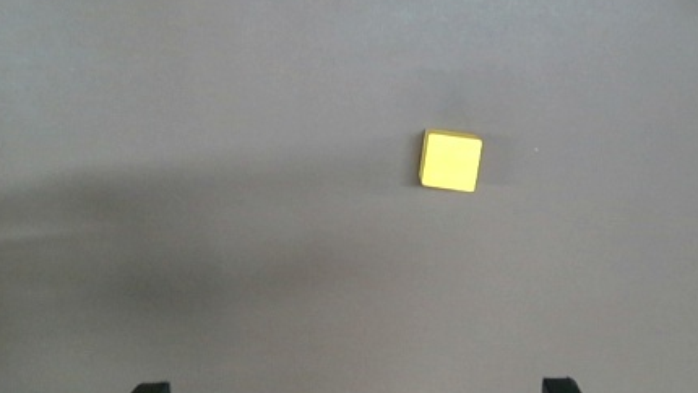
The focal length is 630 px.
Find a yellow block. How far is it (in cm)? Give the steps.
Position in the image: (452, 153)
Edge pixels: (423, 156), (479, 164)
Size in the image = √((479 - 423)² + (164 - 156)²) = 57 px
Physical size ≈ 5.3 cm
Distance = focal length · physical size / size in the image = 630 · 5.3 / 57 = 58.6 cm
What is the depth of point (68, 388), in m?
0.662
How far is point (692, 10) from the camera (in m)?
0.609
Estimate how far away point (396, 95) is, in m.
0.618
